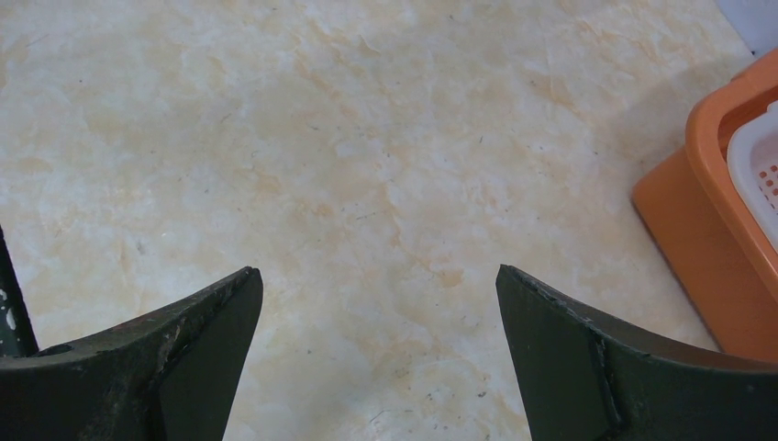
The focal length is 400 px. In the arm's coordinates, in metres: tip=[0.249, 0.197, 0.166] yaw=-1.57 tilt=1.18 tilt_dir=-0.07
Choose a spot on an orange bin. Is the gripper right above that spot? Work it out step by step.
Orange bin: pixel (708, 236)
Spot straight below the gripper: (346, 312)
Offset right in the image ≈ 0.251 m
Offset up in the image ≈ 0.051 m
Image right, in the arm's axes = (cos(yaw), sin(yaw)) = (cos(-1.57), sin(-1.57)) = (0.001, -1.000)
Image up, in the arm's axes = (-sin(yaw), cos(yaw)) = (1.000, 0.001)
Move = offset right × image right + offset up × image up = 0.251 × (0.001, -1.000) + 0.051 × (1.000, 0.001) = (0.051, -0.251) m
New position = tip + move = (0.249, 0.197) + (0.051, -0.251) = (0.300, -0.054) m
Length of the move = √(0.051² + (-0.251)²) = 0.256 m
Lined up (within 0.02 m)? 0.256 ≥ 0.02, so no
